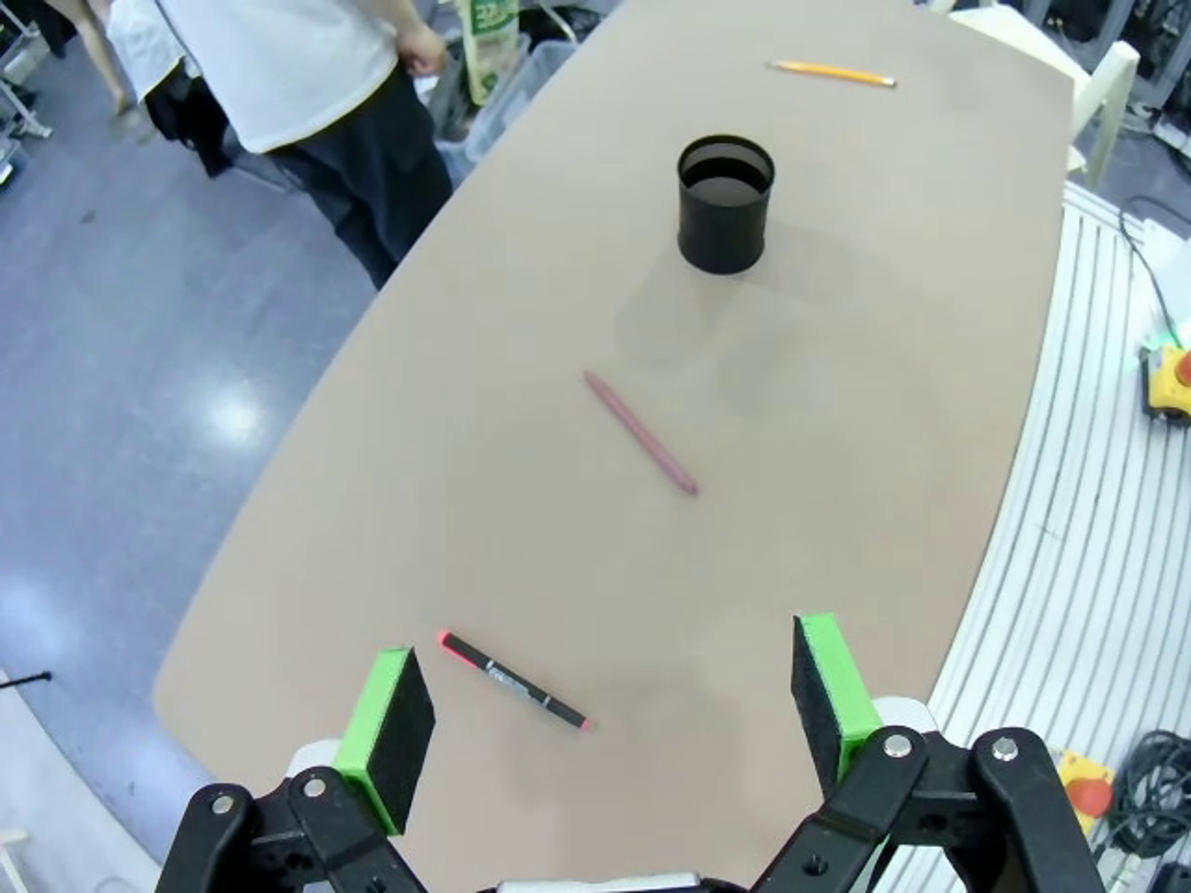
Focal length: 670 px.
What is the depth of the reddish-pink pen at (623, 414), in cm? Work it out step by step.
Actual span ≈ 14.3 cm
Opposite edges: (585, 372), (695, 493)
Span in pixels = √((695 - 585)² + (493 - 372)²) = 164 px
Distance from the camera = focal length × actual span / span in pixels = 670 × 14.3 / 164 = 58.4 cm
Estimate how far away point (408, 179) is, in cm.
109.9
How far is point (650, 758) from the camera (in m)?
0.477
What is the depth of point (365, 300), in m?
1.818
